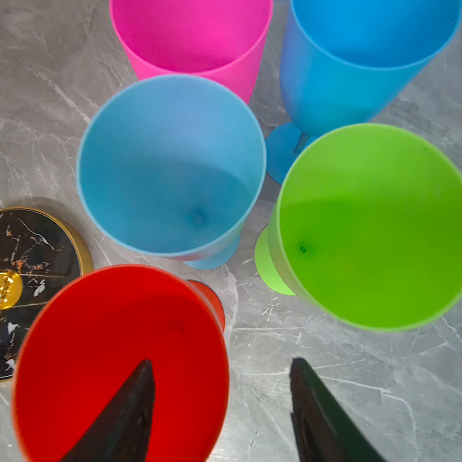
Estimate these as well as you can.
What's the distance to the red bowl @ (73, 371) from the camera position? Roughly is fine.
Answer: Judging by eye, the red bowl @ (73, 371) is 0.12 m from the camera.
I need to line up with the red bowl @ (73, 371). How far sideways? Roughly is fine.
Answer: Lining my fingers up with the red bowl @ (73, 371) takes a sideways move of 0.07 m to the left.
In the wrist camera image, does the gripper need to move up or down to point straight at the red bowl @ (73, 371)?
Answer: The gripper, to aim squarely at the red bowl @ (73, 371), must move in the image down.
